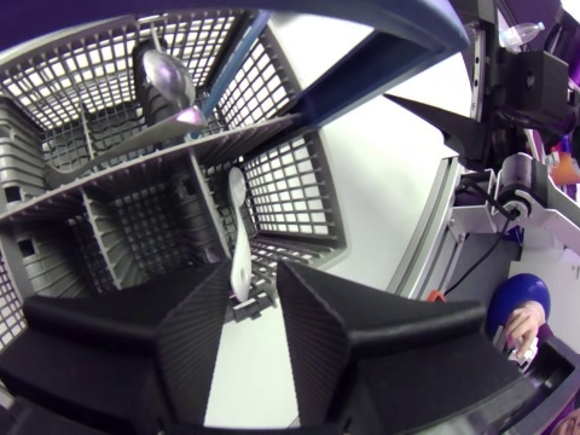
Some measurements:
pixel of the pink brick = Not in the image.
lens-to-point at x=144, y=35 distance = 10cm.
